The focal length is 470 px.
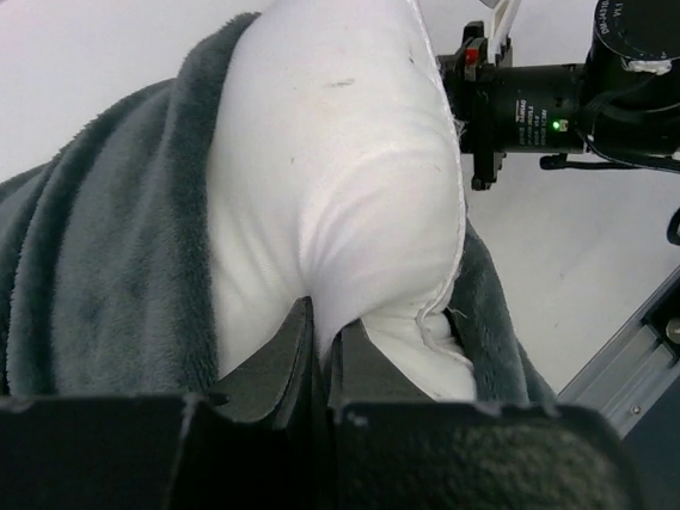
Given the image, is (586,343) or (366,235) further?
(586,343)

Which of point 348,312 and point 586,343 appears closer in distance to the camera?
point 348,312

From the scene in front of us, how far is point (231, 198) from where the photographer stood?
16.3 centimetres

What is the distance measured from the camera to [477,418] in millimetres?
33

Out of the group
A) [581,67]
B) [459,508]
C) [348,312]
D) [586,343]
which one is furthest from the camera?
[586,343]

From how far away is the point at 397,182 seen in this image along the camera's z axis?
5.71 inches

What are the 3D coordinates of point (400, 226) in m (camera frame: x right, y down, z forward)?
(0.019, -0.009, 0.143)

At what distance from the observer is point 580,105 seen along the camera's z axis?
281mm

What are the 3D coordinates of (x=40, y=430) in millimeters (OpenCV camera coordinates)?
(-21, 12, 33)

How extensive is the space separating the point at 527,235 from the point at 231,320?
1.474 feet

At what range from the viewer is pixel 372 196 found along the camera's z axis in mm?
144

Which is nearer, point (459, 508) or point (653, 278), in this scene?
point (459, 508)

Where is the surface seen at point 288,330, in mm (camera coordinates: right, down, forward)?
(-12, 18, 113)

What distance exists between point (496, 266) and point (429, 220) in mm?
404

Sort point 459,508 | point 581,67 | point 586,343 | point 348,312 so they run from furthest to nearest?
point 586,343, point 581,67, point 348,312, point 459,508

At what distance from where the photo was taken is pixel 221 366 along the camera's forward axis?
157 millimetres

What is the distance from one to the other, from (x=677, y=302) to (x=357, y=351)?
1.925ft

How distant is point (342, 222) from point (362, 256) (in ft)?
0.041

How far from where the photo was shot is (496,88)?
29.6cm

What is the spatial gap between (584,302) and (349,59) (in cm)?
47.7

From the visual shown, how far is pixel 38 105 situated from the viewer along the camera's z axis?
1.536 feet

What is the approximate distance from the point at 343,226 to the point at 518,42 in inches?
20.41

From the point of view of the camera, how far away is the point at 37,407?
0.034m
